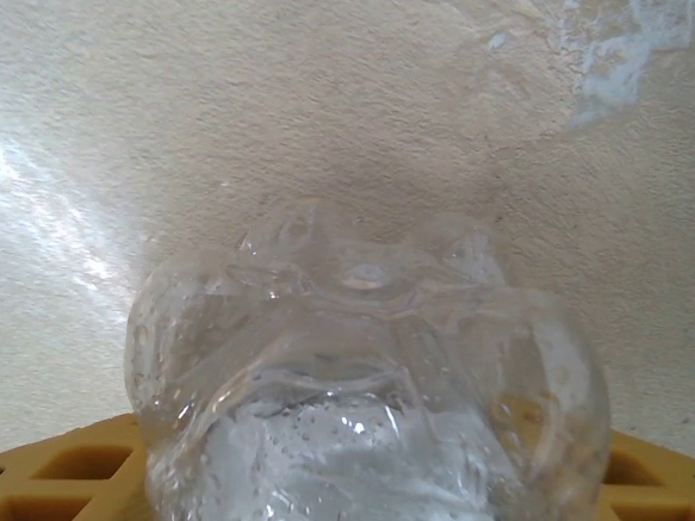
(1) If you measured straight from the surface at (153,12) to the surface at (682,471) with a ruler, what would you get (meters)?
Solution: about 0.103 m
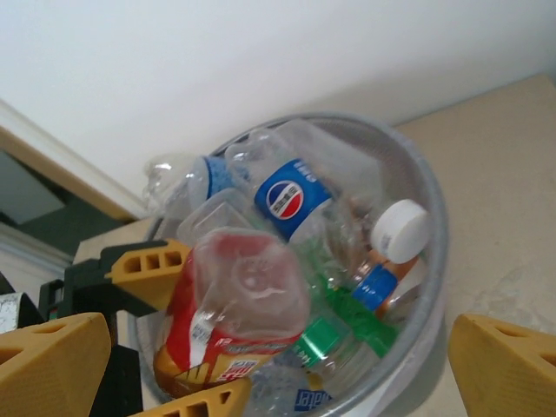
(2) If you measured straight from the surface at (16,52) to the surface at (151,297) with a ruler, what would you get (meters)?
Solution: about 0.550 m
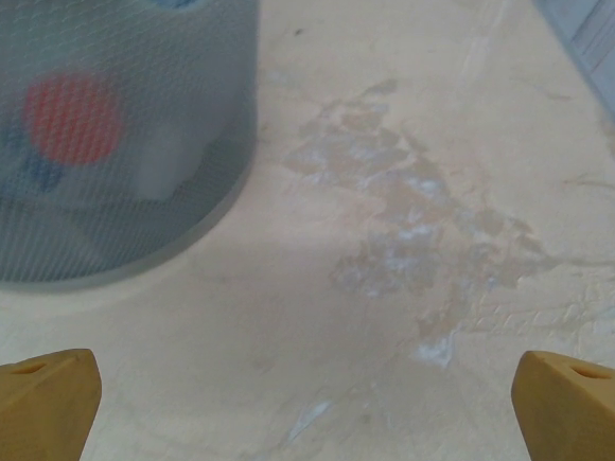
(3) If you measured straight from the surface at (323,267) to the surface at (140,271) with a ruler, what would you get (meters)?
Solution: about 0.098 m
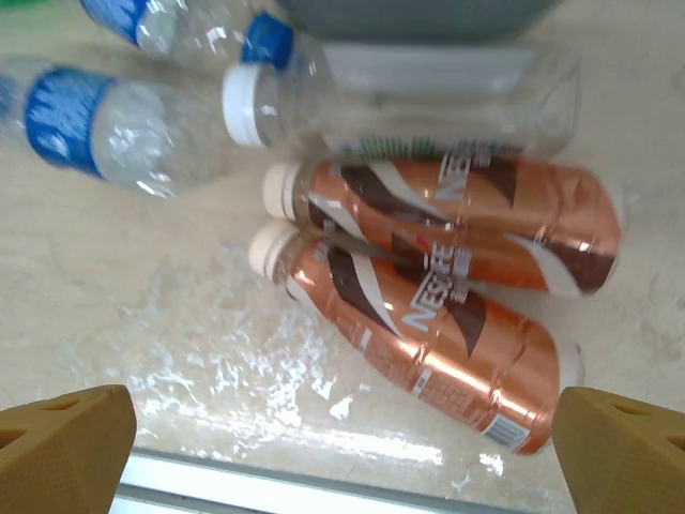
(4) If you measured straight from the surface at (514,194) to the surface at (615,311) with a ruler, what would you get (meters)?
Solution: about 0.105 m
